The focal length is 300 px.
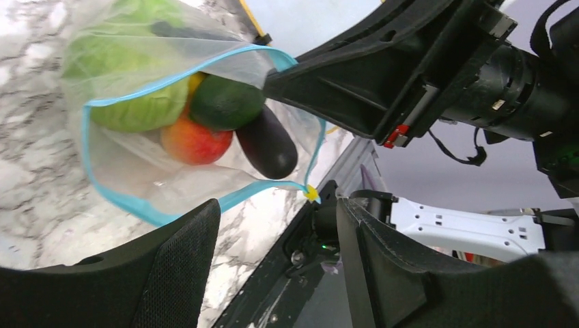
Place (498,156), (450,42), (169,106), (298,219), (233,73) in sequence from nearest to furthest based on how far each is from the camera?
(450,42) < (233,73) < (169,106) < (298,219) < (498,156)

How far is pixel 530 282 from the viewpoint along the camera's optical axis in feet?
0.118

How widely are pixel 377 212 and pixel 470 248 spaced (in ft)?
0.449

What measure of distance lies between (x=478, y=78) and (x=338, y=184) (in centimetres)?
46.5

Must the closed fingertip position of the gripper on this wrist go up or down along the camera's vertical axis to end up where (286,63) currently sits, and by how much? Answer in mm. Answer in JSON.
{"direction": "up", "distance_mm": 84}

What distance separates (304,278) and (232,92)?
364 mm

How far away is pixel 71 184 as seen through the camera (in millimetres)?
277

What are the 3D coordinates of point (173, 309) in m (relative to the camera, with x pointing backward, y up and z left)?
(-0.090, -0.043, 0.037)

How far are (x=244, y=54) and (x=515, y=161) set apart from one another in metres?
0.658

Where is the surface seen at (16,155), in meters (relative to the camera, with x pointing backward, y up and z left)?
(-0.250, 0.011, 0.236)

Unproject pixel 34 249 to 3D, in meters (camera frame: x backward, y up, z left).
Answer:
(-0.250, -0.070, 0.221)

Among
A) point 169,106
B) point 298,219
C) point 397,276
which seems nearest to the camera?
point 397,276

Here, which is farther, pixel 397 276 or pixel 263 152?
pixel 263 152

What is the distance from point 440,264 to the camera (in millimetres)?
69

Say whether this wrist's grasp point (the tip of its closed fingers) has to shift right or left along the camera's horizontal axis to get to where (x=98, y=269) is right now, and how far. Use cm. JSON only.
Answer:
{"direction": "left", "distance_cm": 3.3}

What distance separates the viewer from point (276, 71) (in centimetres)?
19.0

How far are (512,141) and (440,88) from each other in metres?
0.559

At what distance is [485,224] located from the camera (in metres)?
0.410

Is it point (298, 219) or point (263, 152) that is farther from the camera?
point (298, 219)

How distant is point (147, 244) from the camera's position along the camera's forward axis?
0.289ft

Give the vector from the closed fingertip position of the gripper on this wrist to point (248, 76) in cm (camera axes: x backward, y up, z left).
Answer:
(-4.3, 7.7, 2.1)

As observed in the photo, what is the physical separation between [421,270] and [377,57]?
145 millimetres

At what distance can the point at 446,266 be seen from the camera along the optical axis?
0.065 metres

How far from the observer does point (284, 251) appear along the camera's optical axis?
0.478m

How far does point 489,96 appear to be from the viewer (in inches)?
7.15

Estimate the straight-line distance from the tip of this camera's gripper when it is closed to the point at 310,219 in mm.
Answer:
390

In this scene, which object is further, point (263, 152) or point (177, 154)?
point (177, 154)
